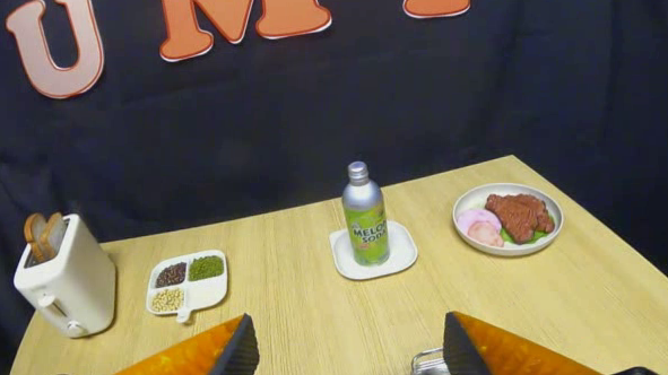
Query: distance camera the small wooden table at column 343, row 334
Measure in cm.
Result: Approximately 47.6 centimetres.
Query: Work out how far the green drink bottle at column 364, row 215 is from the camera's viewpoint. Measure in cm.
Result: 52.2 centimetres, roughly.
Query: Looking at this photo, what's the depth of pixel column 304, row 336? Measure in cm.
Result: Its depth is about 48.4 centimetres.
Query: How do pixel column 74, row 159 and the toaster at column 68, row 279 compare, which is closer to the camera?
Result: Pretty sure it's the toaster at column 68, row 279.
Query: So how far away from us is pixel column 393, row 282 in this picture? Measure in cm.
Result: The depth is 54.7 centimetres.
